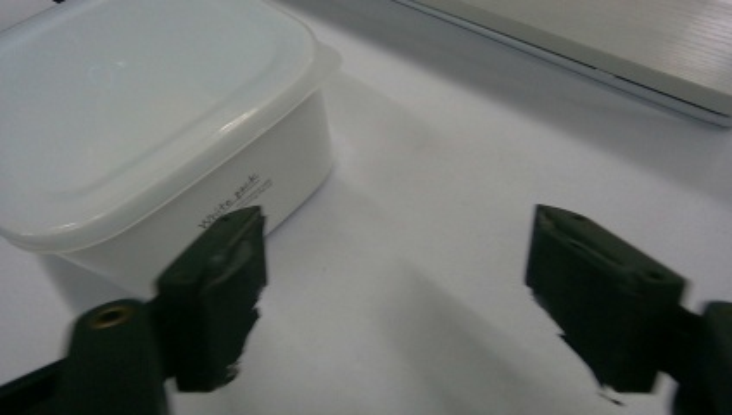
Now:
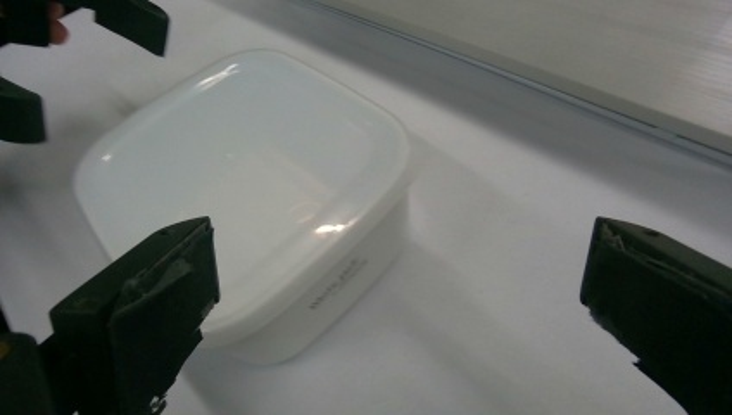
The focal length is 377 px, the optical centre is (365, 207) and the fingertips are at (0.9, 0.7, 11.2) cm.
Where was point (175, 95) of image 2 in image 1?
[66, 7]
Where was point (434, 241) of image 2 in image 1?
[360, 179]
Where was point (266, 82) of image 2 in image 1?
out of view
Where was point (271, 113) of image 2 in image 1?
[171, 22]
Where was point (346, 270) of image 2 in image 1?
[243, 187]
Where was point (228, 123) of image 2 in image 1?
[122, 34]
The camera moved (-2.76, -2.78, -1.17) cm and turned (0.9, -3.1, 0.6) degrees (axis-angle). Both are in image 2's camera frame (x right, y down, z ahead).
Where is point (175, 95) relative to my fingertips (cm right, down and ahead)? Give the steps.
In image 1: (66, 7)
Lens distortion: small
Without the rotation = (66, 7) rotated by (-0.9, 3.1, -0.6) degrees = (98, 25)
Parallax in x = 98 - 175 = -77 px
Pixels from centre = 98 - 365 = -267 px
Depth = (focal length × move right - pixels from centre × move ahead) / parallax = (377 × (-2.76) - (-267) × (-1.17)) / (-77) = (-1040.52 - 312.39) / (-77) = -1352.91 / (-77) = 17.6 cm
Right of the camera = (x - centre x) × depth / focal length = (175 - 365) × 17.6 / 377 = -8.9 cm
Down from the camera = (y - centre y) × depth / focal length = (95 - 207) × 17.6 / 377 = -5.2 cm
From the fingertips = (right, down, depth) - fingertips = (-8.9, -5.2, 17.6) - (0.9, 0.7, 11.2) = (-9.8, -5.9, 6.4) cm
Between the fingers? no
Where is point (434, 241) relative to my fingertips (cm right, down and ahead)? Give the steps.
In image 1: (360, 179)
Lens distortion: small
Without the rotation = (360, 179) rotated by (-0.9, 3.1, -0.6) degrees = (380, 185)
Parallax in y = 185 - 241 = -56 px
Pixels from centre = 185 - 207 = -22 px
Depth = (focal length × move down - pixels from centre × move ahead) / parallax = (377 × (-2.78) - (-22) × (-1.17)) / (-56) = (-1048.06 - 25.74) / (-56) = -1073.8 / (-56) = 19.2 cm
Right of the camera = (x - centre x) × depth / focal length = (434 - 365) × 19.2 / 377 = 3.5 cm
Down from the camera = (y - centre y) × depth / focal length = (241 - 207) × 19.2 / 377 = 1.7 cm
From the fingertips = (right, down, depth) - fingertips = (3.5, 1.7, 19.2) - (0.9, 0.7, 11.2) = (2.6, 1.0, 8.0) cm
Between the fingers? no
